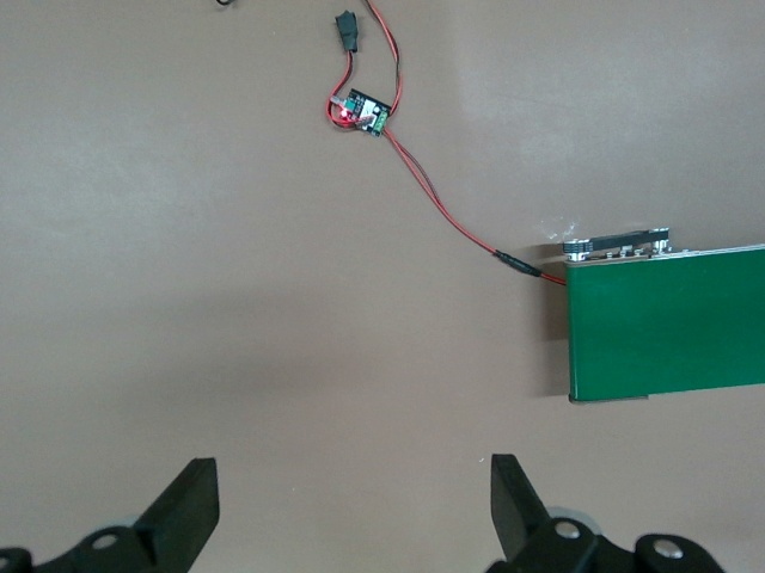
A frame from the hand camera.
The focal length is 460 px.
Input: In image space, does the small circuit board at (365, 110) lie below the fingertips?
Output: No.
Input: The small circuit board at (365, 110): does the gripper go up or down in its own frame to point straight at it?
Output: Up.
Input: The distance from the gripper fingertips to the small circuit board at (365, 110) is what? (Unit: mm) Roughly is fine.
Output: About 431 mm.
